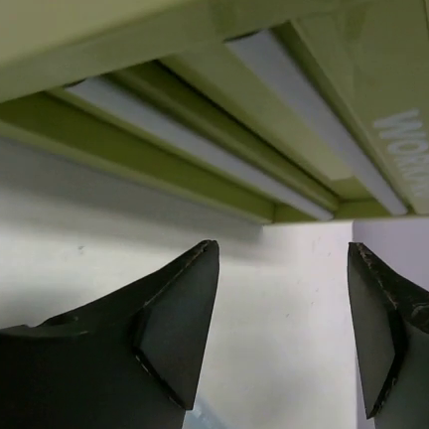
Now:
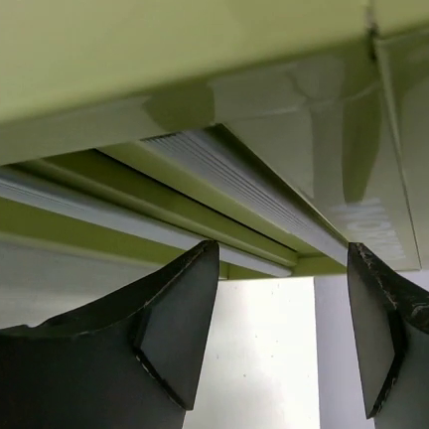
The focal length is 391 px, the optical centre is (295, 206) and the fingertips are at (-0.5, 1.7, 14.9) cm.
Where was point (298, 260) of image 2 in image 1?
[340, 205]
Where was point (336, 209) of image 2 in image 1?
[378, 123]
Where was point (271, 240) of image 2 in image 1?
[315, 182]
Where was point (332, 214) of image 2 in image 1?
[374, 131]
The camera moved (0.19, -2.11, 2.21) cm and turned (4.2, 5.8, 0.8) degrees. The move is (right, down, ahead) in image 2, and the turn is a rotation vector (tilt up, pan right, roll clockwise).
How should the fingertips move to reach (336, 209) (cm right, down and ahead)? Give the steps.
In image 1: (378, 123)
Lens distortion: small
Without the rotation = (378, 123) rotated by (-4.2, -5.8, -0.8) degrees = (336, 153)
Parallax in y = 153 − 209 = -56 px
Pixels from centre = 153 − 206 = -53 px
Depth = (focal length × move down − pixels from centre × move ahead) ÷ parallax = (391 × (-2.11) − (-53) × 2.21) ÷ (-56) = (-825.01 − (-117.13)) ÷ (-56) = -707.88 ÷ (-56) = 12.6 cm
Right of the camera = (x − centre x) × depth ÷ focal length = (336 − 295) × 12.6 ÷ 391 = 1.3 cm
Down from the camera = (y − centre y) × depth ÷ focal length = (209 − 206) × 12.6 ÷ 391 = 0.1 cm
Offset = (right, down, depth) − fingertips = (1.3, 0.1, 12.6) − (-0.5, 1.7, 14.9) = (1.8, -1.6, -2.3) cm
Between the fingers? no
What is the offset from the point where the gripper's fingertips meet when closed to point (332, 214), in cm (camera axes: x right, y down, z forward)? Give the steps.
In image 1: (374, 131)
Lens distortion: small
Without the rotation = (374, 131) rotated by (-4.2, -5.8, -0.8) degrees = (332, 160)
Parallax in y = 160 − 214 = -54 px
Pixels from centre = 160 − 206 = -46 px
Depth = (focal length × move down − pixels from centre × move ahead) ÷ parallax = (391 × (-2.11) − (-46) × 2.21) ÷ (-54) = (-825.01 − (-101.66)) ÷ (-54) = -723.35 ÷ (-54) = 13.4 cm
Right of the camera = (x − centre x) × depth ÷ focal length = (332 − 295) × 13.4 ÷ 391 = 1.3 cm
Down from the camera = (y − centre y) × depth ÷ focal length = (214 − 206) × 13.4 ÷ 391 = 0.3 cm
Offset = (right, down, depth) − fingertips = (1.3, 0.3, 13.4) − (-0.5, 1.7, 14.9) = (1.8, -1.4, -1.5) cm
Between the fingers? no
